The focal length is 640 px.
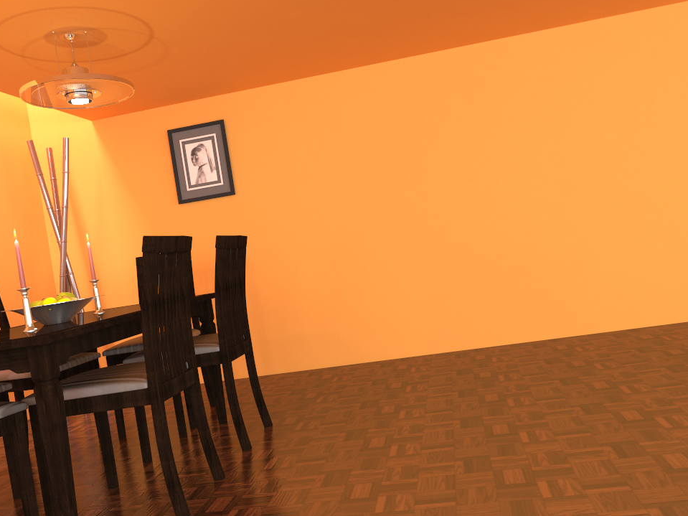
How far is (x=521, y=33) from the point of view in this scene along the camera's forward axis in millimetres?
3527

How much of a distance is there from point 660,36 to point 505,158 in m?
1.04

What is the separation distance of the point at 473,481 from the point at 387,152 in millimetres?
2313

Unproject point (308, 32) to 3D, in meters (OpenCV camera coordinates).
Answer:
(-0.17, -1.06, 3.00)

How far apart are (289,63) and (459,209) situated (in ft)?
4.08

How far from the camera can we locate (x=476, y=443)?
203 cm

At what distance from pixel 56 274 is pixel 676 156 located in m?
3.74

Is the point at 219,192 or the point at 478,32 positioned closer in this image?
the point at 478,32

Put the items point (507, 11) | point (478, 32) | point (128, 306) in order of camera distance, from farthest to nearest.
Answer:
point (478, 32), point (507, 11), point (128, 306)

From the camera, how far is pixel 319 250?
377 cm

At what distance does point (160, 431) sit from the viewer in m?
1.79

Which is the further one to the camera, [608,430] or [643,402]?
[643,402]

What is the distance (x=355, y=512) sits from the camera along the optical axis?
165cm

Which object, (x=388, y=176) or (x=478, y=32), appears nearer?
(x=478, y=32)

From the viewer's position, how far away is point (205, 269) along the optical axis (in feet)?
12.8

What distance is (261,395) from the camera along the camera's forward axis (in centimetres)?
264

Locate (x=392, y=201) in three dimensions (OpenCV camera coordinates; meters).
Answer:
(0.28, -0.33, 3.70)

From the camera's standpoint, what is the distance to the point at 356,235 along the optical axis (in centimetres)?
373

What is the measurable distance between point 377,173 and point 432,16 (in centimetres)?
97

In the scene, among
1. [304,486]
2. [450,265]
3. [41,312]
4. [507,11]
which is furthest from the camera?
[450,265]

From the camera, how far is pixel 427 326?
12.1ft

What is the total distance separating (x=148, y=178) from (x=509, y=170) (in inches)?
85.4

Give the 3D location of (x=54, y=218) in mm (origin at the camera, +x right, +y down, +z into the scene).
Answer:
(-1678, -229, 3701)
